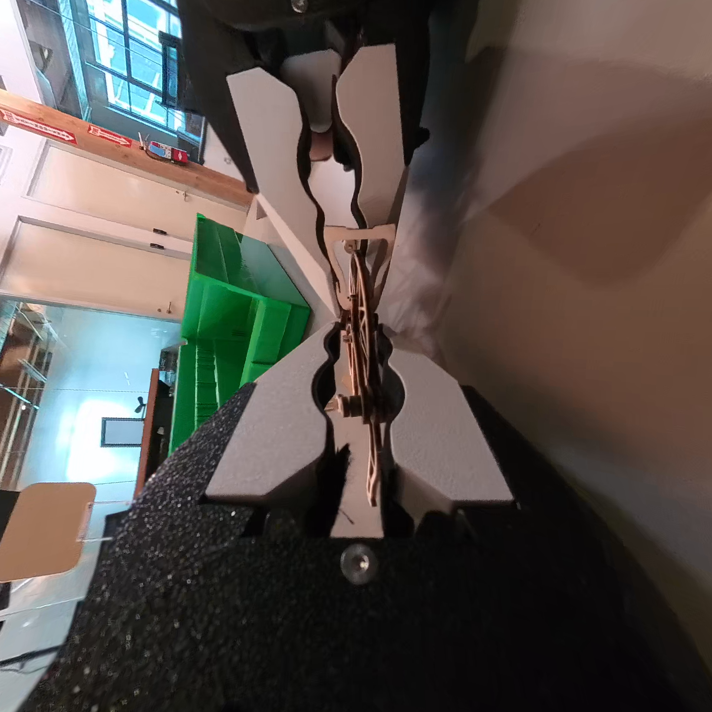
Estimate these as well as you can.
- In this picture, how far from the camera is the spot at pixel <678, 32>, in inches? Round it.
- 3 in
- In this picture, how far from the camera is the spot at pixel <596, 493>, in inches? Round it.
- 3 in
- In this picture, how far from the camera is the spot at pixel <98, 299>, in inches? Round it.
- 136 in
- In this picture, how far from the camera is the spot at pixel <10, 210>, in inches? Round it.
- 127 in
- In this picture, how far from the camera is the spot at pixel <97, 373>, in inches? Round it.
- 127 in
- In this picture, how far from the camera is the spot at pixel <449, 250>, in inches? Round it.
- 6 in
